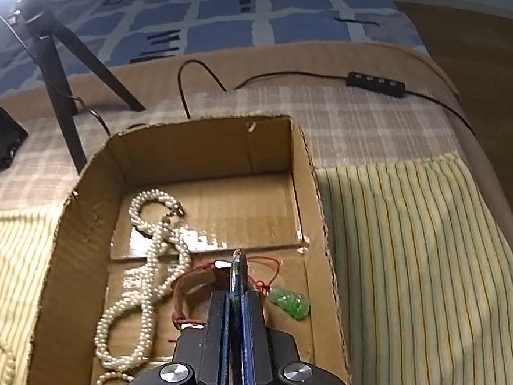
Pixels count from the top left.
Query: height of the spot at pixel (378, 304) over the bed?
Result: It's 0.0 cm up.
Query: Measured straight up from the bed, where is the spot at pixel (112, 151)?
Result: Its height is 5.0 cm.
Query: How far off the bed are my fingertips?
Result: The drop is 10.7 cm.
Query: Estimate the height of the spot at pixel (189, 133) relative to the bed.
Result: It's 5.2 cm up.
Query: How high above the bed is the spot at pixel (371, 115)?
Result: Its height is 0.0 cm.
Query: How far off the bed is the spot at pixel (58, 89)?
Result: It's 8.1 cm up.
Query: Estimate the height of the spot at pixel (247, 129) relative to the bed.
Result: Its height is 5.1 cm.
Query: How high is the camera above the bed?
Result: It's 23.0 cm up.
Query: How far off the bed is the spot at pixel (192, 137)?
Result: Its height is 4.8 cm.
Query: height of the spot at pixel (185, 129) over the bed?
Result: It's 5.6 cm up.
